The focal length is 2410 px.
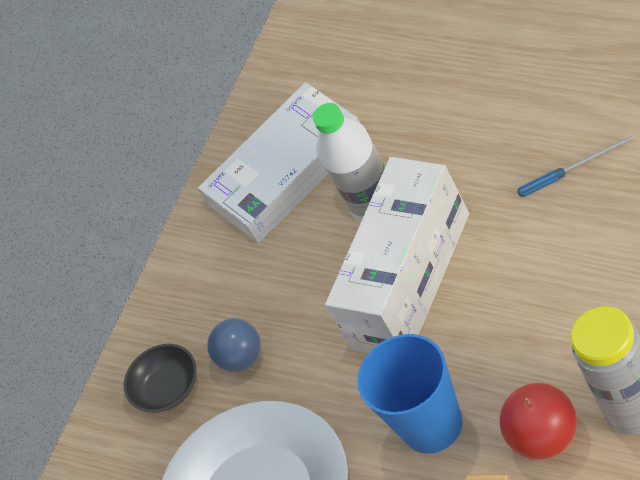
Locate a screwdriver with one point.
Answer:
(559,173)

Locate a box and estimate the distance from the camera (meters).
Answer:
(271, 167), 2.630 meters

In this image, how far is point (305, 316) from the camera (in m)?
2.55

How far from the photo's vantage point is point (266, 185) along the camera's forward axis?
8.590ft

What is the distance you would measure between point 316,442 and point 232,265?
0.27 meters

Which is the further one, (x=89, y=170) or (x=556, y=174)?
(x=89, y=170)

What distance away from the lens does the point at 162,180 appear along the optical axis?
12.552ft

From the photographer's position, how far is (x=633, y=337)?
7.343 ft

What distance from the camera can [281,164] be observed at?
262.8 cm

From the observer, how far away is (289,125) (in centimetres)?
265.4

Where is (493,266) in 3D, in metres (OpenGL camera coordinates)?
(0.181, -0.028, -2.506)

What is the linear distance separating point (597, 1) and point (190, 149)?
1.30 m

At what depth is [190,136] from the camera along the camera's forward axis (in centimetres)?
385.7

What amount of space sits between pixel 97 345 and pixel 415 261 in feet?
4.31

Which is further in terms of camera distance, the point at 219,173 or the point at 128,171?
the point at 128,171

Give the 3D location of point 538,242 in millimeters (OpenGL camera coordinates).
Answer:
(227, -3, -2503)

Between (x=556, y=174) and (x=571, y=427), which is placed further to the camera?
(x=556, y=174)

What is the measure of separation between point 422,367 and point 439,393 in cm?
7.9

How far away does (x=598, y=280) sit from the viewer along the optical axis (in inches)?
96.58
